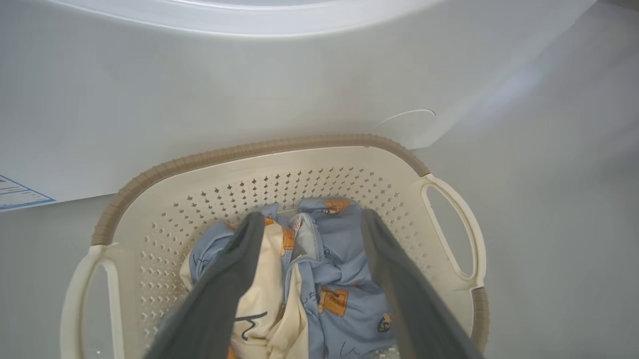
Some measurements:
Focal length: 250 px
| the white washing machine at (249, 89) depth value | 18 centimeters |
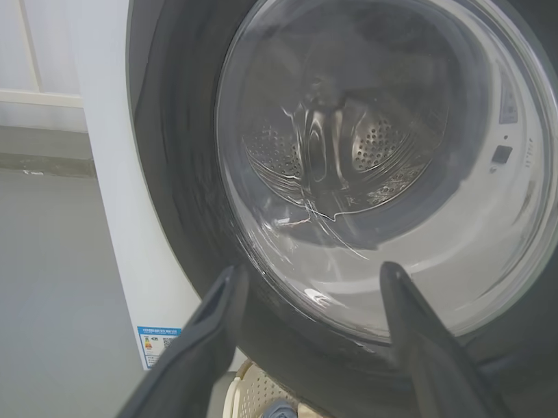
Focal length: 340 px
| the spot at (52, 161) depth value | 113 centimeters |
